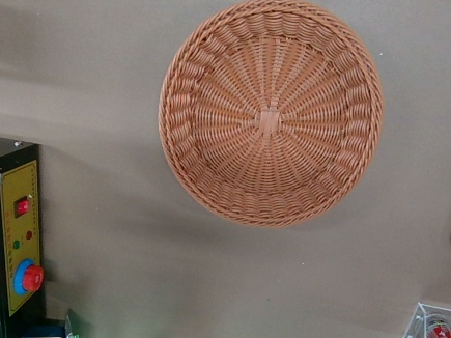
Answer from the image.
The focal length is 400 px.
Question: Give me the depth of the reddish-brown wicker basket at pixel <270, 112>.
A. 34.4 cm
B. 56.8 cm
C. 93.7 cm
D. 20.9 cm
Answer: B

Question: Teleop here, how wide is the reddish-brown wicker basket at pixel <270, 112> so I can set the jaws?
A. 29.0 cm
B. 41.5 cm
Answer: A

